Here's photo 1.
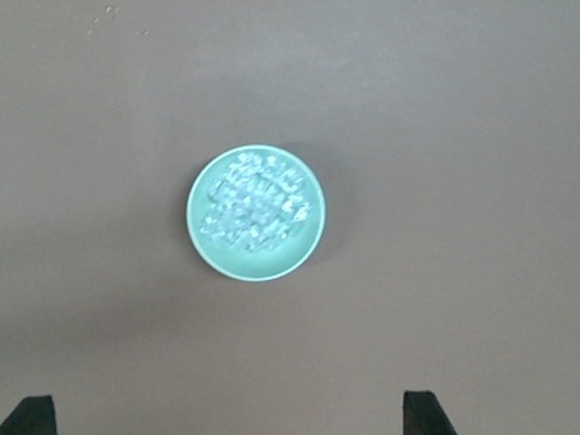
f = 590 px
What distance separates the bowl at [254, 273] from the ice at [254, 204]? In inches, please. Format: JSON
{"answer_in": 3}

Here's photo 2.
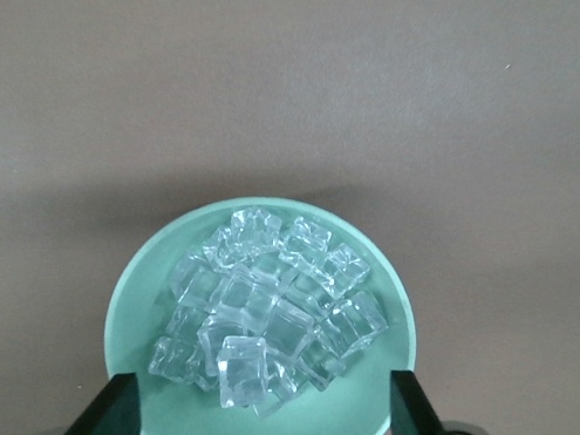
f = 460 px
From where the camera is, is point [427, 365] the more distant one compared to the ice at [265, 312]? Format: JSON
{"answer": true}

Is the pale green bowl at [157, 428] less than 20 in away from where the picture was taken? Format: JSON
{"answer": true}

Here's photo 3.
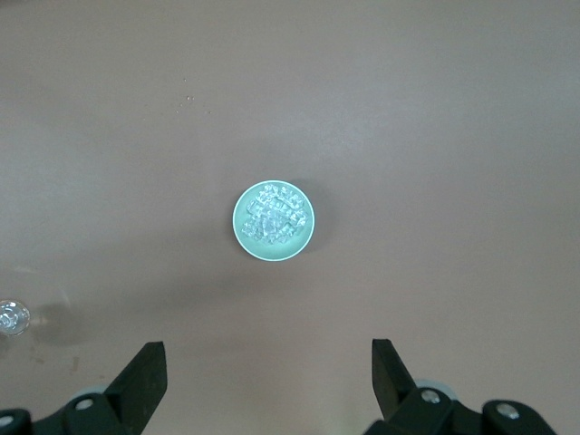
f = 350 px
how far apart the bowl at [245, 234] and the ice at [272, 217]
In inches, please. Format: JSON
{"answer_in": 2}

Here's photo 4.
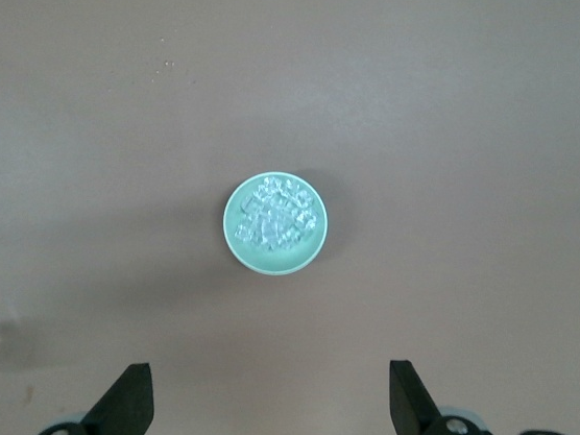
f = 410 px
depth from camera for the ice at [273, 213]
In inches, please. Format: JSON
{"answer_in": 21}

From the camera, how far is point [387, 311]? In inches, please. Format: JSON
{"answer_in": 23}

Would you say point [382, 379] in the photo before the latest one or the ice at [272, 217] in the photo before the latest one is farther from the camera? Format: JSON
{"answer": "ice at [272, 217] in the photo before the latest one"}

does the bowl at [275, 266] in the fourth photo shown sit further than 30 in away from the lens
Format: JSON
{"answer": false}

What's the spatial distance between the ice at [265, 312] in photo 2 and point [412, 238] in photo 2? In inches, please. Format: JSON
{"answer_in": 3}

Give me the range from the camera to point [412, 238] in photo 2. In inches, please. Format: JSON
{"answer_in": 9}

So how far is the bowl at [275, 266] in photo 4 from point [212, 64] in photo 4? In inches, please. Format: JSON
{"answer_in": 11}

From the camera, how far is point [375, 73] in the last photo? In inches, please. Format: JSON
{"answer_in": 21}

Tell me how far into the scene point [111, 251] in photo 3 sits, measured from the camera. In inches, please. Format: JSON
{"answer_in": 25}

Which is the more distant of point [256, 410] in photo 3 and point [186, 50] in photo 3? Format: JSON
{"answer": "point [256, 410] in photo 3"}

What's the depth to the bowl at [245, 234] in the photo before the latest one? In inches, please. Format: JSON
{"answer_in": 23}

